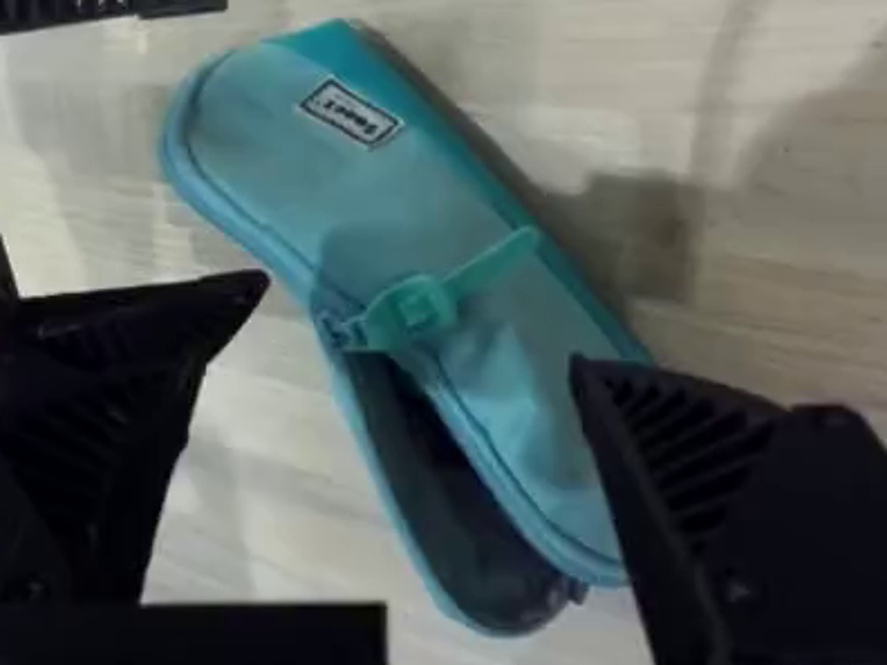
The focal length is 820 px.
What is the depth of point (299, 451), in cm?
40.6
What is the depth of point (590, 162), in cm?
29.2
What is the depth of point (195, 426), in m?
0.439
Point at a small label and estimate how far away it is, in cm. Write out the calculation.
Pixel: (334, 104)
Edge pixels: (313, 92), (388, 137)
Span in pixels = sqrt((388 - 313)**2 + (137 - 92)**2) = 87 px
Physical span ~ 3.2 cm
Distance = focal length * physical span / span in pixels = 820 * 3.2 / 87 = 30.2 cm
